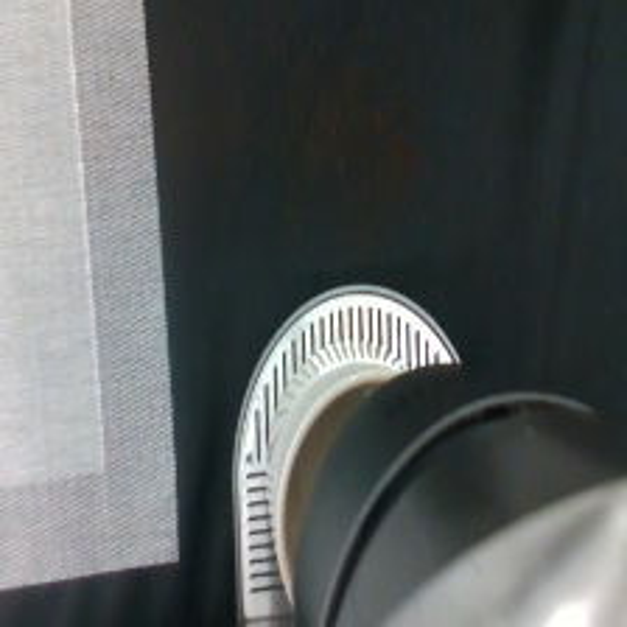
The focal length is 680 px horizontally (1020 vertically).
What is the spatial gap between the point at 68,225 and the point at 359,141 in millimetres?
178

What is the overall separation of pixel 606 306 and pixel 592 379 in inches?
1.27

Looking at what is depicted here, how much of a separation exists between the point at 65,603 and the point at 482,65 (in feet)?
1.10

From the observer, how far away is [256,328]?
1.387 ft

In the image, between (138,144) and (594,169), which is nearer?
(138,144)

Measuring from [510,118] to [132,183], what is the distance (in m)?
0.23

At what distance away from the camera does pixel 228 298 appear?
0.42 meters

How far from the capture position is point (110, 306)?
414mm

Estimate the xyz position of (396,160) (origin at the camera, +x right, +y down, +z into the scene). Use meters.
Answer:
(0.045, -0.064, 0.429)

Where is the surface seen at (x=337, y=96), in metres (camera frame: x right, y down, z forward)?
(0.008, -0.090, 0.424)

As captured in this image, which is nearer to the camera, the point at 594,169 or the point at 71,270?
the point at 71,270

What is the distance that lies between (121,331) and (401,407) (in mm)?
262

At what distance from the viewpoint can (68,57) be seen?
407 mm

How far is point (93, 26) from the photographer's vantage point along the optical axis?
0.41 metres

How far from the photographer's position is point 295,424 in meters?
0.34

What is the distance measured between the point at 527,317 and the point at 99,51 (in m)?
0.28

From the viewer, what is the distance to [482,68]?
17.01 inches

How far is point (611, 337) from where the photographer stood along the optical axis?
1.461 feet

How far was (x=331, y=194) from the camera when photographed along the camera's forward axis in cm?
42.5

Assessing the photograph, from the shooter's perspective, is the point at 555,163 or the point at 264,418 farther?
the point at 555,163

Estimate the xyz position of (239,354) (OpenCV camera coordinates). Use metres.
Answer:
(-0.052, 0.016, 0.422)
